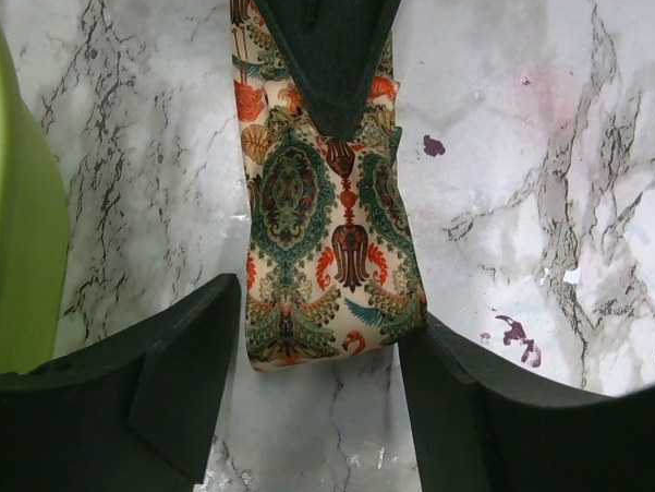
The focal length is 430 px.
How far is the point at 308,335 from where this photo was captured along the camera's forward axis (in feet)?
0.362

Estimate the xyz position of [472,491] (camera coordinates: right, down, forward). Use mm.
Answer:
(26, 43, 73)

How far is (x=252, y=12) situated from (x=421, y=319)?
119 mm

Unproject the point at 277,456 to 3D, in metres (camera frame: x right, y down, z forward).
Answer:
(-0.018, 0.074, 0.149)

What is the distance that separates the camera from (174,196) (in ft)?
0.502

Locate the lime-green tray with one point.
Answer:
(19,240)

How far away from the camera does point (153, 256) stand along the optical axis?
15.0 centimetres

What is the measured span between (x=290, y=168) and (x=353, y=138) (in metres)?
0.022

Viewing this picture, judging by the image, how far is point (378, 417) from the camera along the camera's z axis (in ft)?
0.506

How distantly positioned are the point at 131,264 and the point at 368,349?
0.090m

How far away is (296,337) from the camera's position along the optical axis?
111 mm

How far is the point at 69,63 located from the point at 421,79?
0.130m

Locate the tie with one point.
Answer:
(329, 246)

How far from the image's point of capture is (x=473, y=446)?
0.230ft

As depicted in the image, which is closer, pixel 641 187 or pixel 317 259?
pixel 317 259

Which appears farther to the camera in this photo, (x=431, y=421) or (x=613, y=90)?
(x=613, y=90)

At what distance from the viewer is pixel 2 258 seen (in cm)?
7.4

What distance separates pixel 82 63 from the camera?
6.05 inches

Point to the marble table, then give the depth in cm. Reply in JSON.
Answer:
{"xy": [547, 207], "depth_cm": 17.0}
